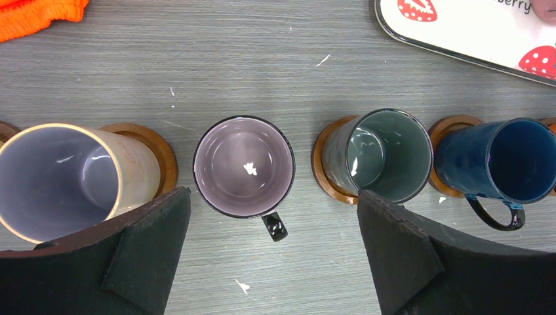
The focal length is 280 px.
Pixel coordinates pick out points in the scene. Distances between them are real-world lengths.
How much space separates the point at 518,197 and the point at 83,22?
513 mm

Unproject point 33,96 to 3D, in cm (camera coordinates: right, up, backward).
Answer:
(-26.6, 6.9, -30.5)

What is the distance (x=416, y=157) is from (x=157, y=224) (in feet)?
0.865

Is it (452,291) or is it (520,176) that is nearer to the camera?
(452,291)

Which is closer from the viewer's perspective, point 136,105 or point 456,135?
point 136,105

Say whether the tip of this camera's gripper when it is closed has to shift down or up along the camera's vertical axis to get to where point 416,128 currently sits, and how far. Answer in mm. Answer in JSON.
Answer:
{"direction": "up", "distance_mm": 48}

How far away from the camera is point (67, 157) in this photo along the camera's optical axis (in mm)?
265

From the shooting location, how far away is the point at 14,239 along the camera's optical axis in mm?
301

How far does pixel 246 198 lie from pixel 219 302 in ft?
0.418

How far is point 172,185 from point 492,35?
463mm

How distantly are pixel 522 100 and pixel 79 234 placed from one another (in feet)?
1.704

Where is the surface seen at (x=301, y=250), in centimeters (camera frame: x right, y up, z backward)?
(3.0, -11.1, -34.7)

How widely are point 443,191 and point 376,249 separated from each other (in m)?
0.301

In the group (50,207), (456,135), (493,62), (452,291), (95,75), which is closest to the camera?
(452,291)

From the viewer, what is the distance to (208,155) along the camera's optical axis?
1.043 feet

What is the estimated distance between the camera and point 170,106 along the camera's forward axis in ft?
1.069

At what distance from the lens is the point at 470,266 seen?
6.3cm

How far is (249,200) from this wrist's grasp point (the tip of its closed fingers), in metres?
0.180

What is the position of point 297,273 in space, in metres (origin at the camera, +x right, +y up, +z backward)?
(0.024, -0.139, -0.346)

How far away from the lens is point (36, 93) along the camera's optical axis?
30.5cm

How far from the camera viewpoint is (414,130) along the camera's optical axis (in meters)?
0.280

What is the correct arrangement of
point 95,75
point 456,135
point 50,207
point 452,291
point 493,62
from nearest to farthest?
1. point 452,291
2. point 50,207
3. point 95,75
4. point 456,135
5. point 493,62

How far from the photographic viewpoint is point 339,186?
0.317 metres

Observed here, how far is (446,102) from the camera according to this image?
1.237 feet

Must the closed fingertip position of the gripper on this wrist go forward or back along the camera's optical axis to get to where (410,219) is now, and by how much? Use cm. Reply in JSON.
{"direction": "back", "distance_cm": 5.1}

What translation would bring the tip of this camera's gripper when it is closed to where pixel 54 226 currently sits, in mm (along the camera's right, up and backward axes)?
(-171, -35, -69)

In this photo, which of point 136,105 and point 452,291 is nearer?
point 452,291
